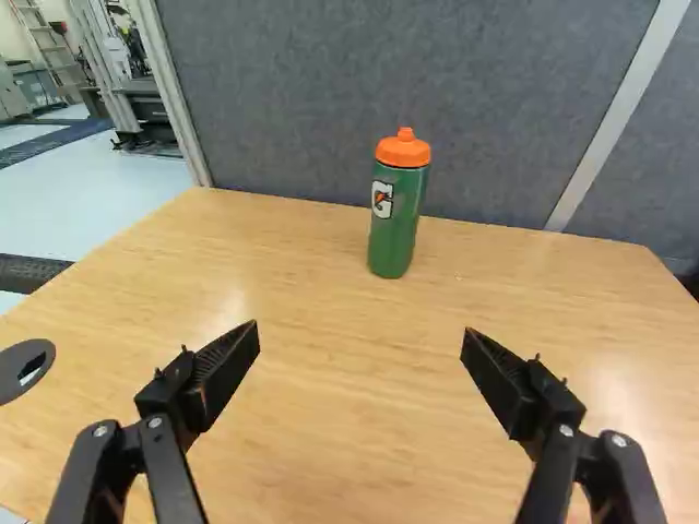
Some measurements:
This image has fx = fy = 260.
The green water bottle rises 8 inches from the table.
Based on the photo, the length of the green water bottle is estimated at 9 inches.
